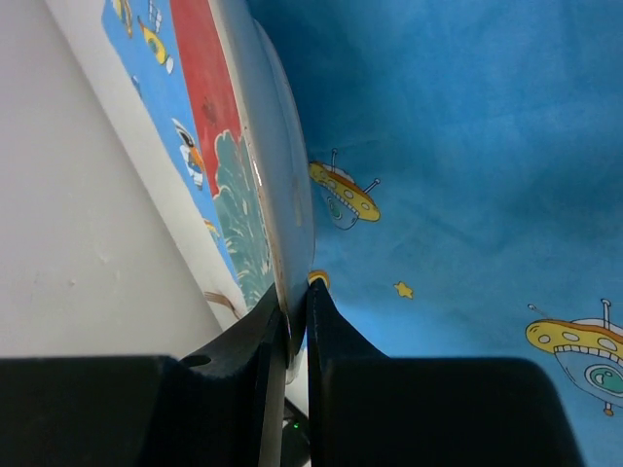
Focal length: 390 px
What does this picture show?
It shows a black gripper at the edge of a pale, curved dish-like object, over a blue surface with a cartoon space print.

What's the camera depth reading for the point at (458,175) in centimeters?
Estimated at 14.2 centimeters.

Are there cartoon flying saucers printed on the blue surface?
Yes, there are.

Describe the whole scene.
Black gripper fingers at the bottom meet the edge of a pale, curved, dish-like object that is tilted on its side. Behind it is a bright blue surface printed with yellow cartoon flying saucers and small stars. On the left are red and teal patterned areas, more of the blue print, and a plain pale surface.

